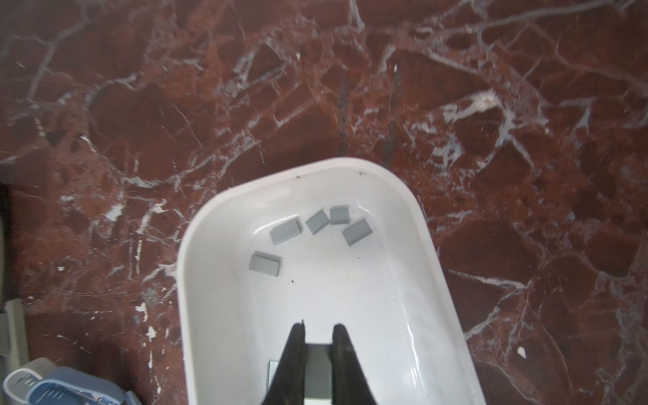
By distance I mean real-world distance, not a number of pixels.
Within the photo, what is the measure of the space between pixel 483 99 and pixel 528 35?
74 millimetres

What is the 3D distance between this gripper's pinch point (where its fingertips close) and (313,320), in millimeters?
107

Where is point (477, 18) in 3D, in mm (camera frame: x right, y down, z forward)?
(159, -171, 224)

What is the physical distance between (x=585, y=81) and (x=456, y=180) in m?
0.14

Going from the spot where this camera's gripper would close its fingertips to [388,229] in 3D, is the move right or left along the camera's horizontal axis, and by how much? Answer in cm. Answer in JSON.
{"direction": "right", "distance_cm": 6.2}

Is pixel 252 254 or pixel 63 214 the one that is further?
pixel 63 214

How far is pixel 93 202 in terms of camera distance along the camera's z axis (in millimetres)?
250

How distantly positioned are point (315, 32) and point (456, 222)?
0.23 meters

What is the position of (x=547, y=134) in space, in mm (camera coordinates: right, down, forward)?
(201, -57, 198)

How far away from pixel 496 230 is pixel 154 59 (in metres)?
0.40

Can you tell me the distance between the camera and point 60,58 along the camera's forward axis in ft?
0.96

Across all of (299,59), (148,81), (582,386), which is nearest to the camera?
(582,386)

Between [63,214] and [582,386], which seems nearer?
[582,386]

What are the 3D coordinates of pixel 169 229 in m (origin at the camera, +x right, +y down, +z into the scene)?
(-0.148, 0.024, 0.232)

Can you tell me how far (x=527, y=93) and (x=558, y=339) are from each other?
0.19 m

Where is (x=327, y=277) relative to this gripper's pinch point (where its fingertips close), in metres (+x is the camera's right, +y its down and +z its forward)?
(0.011, 0.009, 0.103)

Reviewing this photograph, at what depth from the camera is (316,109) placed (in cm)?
23.1

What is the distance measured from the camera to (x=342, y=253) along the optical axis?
0.20 m

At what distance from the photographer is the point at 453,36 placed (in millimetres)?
224

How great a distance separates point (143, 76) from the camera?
10.60 inches

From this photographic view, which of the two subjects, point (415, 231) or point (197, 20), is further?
point (197, 20)

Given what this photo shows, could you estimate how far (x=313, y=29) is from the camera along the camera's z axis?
248 mm

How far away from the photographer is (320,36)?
0.24 m

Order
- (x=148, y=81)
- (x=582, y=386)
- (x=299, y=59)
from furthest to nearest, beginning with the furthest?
(x=148, y=81)
(x=299, y=59)
(x=582, y=386)

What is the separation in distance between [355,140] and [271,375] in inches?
8.14

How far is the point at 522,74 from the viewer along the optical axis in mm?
209

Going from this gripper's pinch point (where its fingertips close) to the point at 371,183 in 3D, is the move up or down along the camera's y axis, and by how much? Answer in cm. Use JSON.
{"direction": "up", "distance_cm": 6.4}
